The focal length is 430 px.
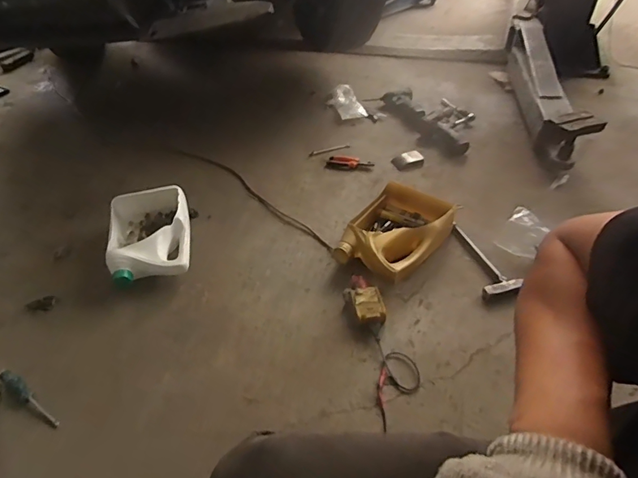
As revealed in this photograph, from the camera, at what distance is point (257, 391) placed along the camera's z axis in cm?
87.5

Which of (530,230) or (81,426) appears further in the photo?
(530,230)

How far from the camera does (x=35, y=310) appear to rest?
1.019 meters

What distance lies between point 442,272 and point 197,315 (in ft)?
1.968

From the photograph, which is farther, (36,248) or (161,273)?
(36,248)

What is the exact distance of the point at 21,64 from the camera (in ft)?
6.974

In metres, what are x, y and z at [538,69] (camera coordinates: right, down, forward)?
(0.753, -0.585, 1.544)

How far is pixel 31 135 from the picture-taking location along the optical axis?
5.441ft

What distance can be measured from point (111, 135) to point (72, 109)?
32.4 centimetres

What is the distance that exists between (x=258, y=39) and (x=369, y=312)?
5.148 feet

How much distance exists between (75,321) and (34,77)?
1674mm

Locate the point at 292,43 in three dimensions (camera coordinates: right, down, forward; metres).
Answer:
(-0.131, -0.934, 2.060)

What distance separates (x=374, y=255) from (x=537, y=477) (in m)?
0.807

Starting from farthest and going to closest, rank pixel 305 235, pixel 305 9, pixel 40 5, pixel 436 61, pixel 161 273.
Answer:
pixel 436 61
pixel 305 9
pixel 40 5
pixel 305 235
pixel 161 273

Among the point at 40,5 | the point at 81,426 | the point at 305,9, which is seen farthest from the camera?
the point at 305,9

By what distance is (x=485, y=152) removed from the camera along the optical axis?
1452mm

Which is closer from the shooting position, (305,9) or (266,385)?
(266,385)

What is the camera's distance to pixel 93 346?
0.931 metres

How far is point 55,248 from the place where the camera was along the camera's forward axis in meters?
1.180

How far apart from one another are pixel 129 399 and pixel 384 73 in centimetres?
168.6

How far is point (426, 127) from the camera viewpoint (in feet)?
5.090

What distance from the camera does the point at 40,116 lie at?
1.723 meters

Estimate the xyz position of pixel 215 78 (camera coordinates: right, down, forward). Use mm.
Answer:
(-487, -750, 1990)
